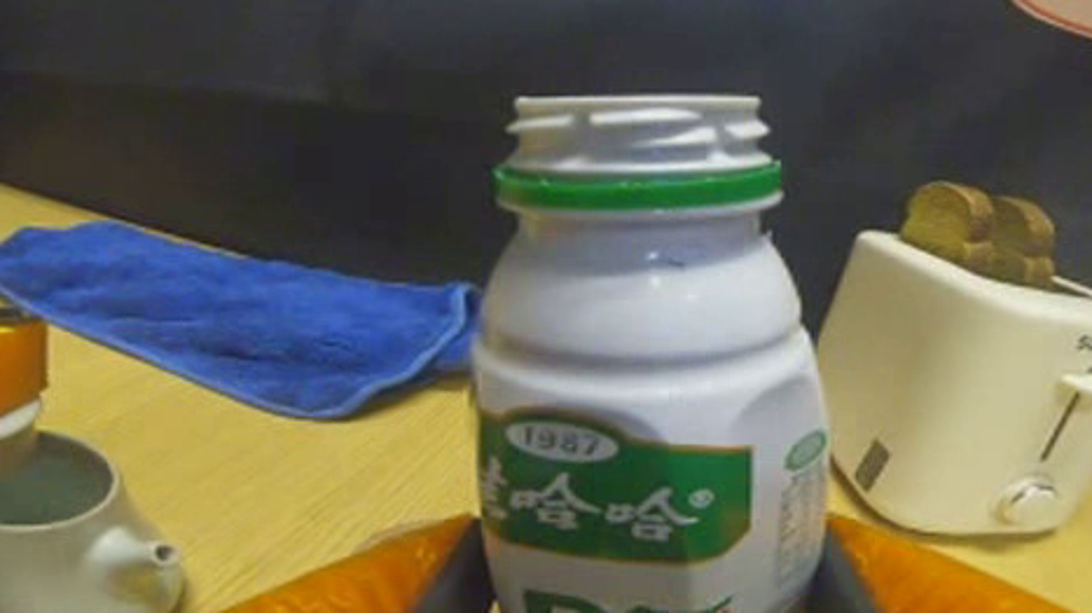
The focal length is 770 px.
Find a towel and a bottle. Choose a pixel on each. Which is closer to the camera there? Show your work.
Towel: pixel (183, 300), depth ≈ 42.2 cm
Bottle: pixel (641, 359), depth ≈ 10.0 cm
Comparison: 10.0 < 42.2
Closer: bottle
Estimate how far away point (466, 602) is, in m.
0.125
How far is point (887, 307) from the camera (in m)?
0.382
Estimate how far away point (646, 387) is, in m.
0.100
